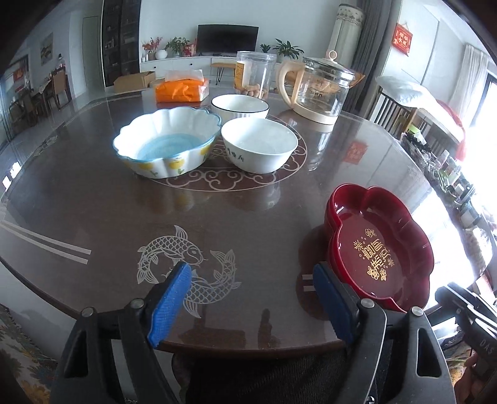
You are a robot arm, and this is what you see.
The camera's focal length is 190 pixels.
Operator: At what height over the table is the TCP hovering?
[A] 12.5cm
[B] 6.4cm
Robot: [B] 6.4cm
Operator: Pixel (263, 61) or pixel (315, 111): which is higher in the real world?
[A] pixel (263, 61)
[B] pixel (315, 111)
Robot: [A] pixel (263, 61)
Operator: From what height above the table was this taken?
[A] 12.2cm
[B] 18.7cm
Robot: [B] 18.7cm
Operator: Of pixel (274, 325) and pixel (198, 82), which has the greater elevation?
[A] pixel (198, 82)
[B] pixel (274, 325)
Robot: [A] pixel (198, 82)
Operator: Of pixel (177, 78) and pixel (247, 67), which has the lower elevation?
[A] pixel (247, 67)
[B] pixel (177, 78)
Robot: [B] pixel (177, 78)
